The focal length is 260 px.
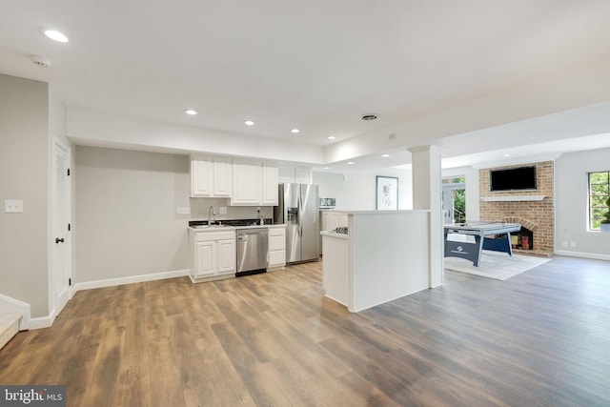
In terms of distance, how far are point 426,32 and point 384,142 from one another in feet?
7.78

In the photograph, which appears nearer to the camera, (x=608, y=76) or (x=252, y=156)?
(x=608, y=76)

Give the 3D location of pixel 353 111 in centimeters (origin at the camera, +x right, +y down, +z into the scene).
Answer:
(67, -128, 357)

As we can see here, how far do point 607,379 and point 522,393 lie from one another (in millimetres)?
743

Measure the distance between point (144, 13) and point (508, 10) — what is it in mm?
2453

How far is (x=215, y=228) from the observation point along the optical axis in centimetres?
443

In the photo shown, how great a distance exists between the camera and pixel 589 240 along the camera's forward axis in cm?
588

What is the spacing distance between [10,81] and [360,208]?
23.9 feet

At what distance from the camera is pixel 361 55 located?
7.36ft

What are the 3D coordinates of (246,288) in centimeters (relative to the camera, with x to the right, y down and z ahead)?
(-92, 133, 400)

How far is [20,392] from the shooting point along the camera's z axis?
1.77m

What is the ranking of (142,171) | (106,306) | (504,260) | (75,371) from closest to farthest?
(75,371) → (106,306) → (142,171) → (504,260)

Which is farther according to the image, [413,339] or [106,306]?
[106,306]

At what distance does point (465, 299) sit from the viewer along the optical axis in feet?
11.3

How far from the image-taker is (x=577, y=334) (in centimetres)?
251

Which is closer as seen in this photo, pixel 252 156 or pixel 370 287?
pixel 370 287

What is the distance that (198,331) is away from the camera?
2.63 metres

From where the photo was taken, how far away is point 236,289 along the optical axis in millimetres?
3951

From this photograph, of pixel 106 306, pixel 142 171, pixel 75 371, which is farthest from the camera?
pixel 142 171

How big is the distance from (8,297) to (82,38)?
8.59 feet

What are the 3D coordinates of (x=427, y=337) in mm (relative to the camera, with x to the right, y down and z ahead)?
(1188, 1303, 2475)

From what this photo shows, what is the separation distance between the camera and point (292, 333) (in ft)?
8.46

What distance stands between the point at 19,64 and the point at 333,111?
3.28 metres
